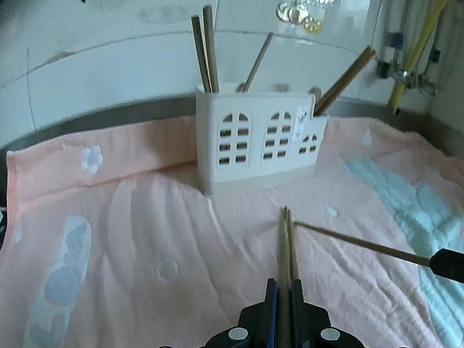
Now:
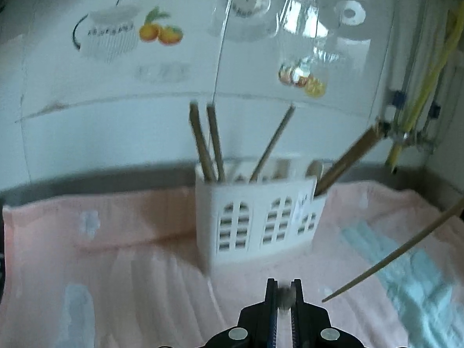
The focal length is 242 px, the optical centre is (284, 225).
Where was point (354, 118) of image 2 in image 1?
[353, 56]
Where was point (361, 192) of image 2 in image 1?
[364, 129]
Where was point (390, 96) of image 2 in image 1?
[389, 37]
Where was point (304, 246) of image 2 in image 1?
[307, 170]
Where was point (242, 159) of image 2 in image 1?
hidden
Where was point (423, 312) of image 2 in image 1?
[433, 237]
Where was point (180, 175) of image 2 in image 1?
[182, 105]
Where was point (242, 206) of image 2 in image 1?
[241, 117]
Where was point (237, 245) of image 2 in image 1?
[237, 159]
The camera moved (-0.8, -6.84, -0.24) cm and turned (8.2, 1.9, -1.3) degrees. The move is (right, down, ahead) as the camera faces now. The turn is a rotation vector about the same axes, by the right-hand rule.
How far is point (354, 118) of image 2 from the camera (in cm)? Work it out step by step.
Same point in image 1: (353, 56)
Lens distortion: too large to triangulate
Estimated depth ≈ 45.5 cm
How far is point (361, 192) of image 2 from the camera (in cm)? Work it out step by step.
Same point in image 1: (364, 129)
Lens distortion: too large to triangulate
Estimated depth ≈ 54.2 cm
